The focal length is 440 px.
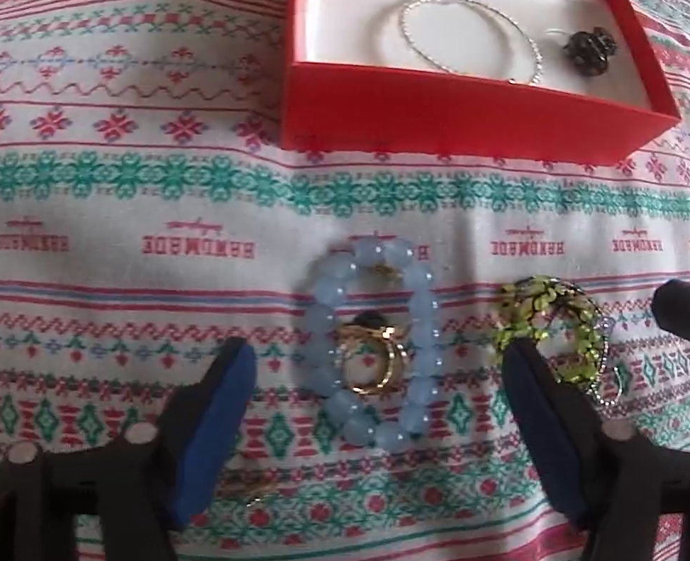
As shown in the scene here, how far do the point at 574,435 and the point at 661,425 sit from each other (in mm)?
149

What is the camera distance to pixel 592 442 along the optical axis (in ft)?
0.23

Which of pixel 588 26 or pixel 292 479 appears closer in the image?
pixel 292 479

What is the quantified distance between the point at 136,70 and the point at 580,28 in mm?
215

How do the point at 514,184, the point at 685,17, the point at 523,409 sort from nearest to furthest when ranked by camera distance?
the point at 523,409, the point at 514,184, the point at 685,17

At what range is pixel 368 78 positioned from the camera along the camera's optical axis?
127 millimetres

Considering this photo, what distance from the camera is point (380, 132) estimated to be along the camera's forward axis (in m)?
0.16

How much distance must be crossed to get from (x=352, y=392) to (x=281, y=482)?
43 millimetres

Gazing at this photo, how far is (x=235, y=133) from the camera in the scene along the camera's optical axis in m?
0.16

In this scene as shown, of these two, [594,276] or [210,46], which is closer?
[210,46]

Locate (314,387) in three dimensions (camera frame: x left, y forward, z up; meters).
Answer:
(0.011, 0.153, -0.039)

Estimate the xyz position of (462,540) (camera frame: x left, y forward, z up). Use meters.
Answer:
(-0.044, 0.146, -0.104)

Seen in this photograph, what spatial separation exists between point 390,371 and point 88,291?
0.12m

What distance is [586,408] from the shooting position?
80 millimetres

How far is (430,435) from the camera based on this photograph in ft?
0.52

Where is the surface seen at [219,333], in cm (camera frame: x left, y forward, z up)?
(4.4, 14.9, -1.9)

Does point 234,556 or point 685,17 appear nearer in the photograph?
point 234,556

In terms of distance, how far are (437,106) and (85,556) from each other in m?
0.22

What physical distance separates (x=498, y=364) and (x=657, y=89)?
0.16 metres

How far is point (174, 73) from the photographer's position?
0.518 ft

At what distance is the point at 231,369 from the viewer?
10.2cm

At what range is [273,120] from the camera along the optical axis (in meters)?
0.17

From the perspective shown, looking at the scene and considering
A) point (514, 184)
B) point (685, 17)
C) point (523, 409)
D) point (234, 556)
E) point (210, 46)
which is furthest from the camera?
point (685, 17)
